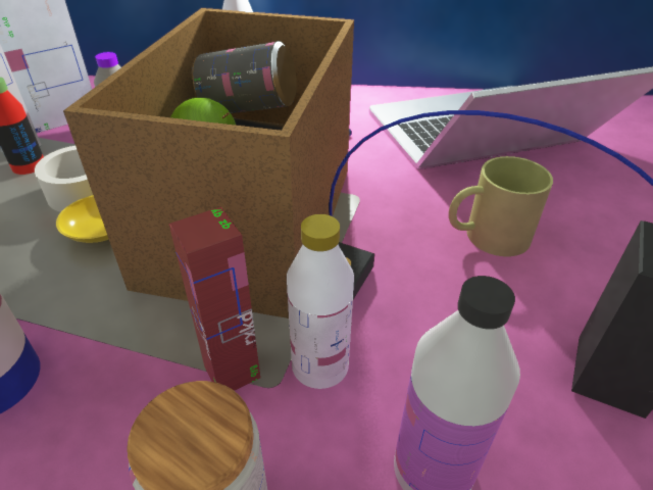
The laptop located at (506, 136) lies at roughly 738 mm from the camera.
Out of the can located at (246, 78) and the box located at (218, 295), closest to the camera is the box.
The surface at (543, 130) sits 753 mm from the camera.
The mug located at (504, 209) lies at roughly 585 mm from the camera.
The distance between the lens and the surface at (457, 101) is 930 mm.
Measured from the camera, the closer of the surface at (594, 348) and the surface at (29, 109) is the surface at (594, 348).
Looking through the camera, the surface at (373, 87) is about 1003 mm away.
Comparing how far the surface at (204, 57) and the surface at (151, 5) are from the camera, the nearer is the surface at (204, 57).
